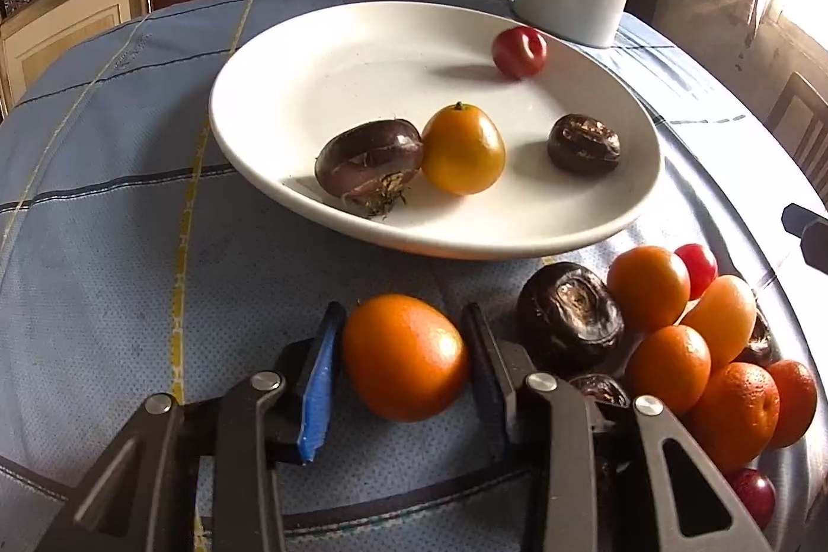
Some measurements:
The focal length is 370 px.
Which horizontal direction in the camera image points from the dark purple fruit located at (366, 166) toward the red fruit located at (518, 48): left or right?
right

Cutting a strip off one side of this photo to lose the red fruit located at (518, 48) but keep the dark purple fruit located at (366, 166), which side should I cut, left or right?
right

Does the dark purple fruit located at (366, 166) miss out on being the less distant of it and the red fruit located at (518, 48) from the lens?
no

